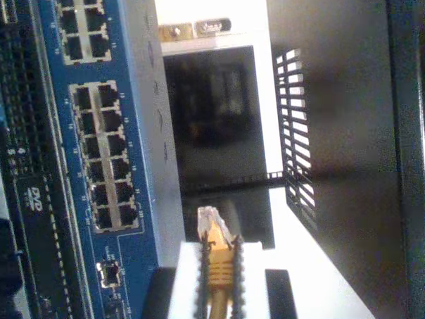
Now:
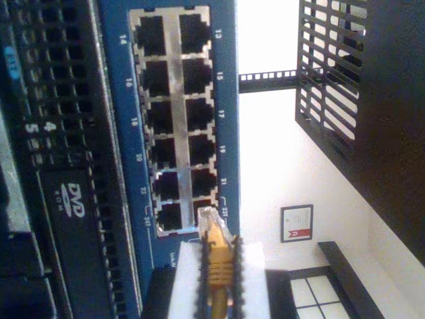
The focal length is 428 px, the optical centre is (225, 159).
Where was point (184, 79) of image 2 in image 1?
[104, 122]
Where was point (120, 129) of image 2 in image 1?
[66, 155]
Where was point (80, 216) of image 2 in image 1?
[39, 210]
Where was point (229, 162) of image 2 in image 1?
[139, 176]
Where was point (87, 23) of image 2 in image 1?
[42, 91]
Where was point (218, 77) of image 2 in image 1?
[125, 121]
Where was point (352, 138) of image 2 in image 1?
[314, 204]
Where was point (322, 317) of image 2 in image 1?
out of view
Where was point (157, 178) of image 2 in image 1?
[92, 189]
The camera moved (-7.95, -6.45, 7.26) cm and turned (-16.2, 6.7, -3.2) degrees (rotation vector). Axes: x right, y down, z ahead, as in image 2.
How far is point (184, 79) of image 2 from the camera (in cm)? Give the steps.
Match in image 1: (104, 122)
Lens distortion: small
With the camera's turn undone = (104, 122) rotated by (16.2, -6.7, 3.2) degrees = (43, -20)
Disparity in x = 43 − 184 = -141 px
Pixels from centre = 43 − 225 = -182 px
Depth = (focal length × move right − pixels from centre × move ahead) / disparity = (428 × (-7.95) − (-182) × 7.26) / (-141) = (-3402.6 − (-1321.32)) / (-141) = -2081.28 / (-141) = 14.8 cm
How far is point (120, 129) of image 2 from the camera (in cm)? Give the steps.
Match in image 1: (66, 155)
Lens distortion: small
With the camera's turn undone = (66, 155) rotated by (16.2, -6.7, 3.2) degrees = (0, 15)
Disparity in x = 0 − 120 = -120 px
Pixels from centre = 0 − 225 = -225 px
Depth = (focal length × move right − pixels from centre × move ahead) / disparity = (428 × (-7.95) − (-225) × 7.26) / (-120) = (-3402.6 − (-1633.5)) / (-120) = -1769.1 / (-120) = 14.7 cm
